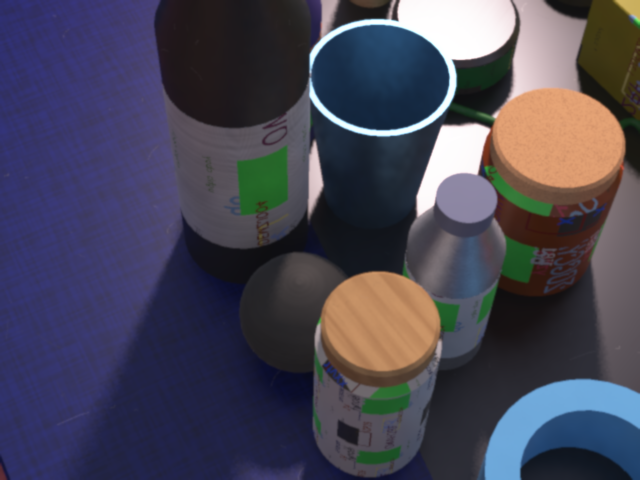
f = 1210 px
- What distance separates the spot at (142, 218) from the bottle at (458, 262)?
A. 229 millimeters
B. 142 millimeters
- A
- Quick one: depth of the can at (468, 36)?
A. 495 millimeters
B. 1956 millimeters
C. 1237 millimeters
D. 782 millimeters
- D
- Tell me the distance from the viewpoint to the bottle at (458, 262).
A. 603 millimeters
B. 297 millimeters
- A
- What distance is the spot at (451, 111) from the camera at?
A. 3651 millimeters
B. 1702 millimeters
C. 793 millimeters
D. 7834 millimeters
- C
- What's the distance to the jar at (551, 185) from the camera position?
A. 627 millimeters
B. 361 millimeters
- A
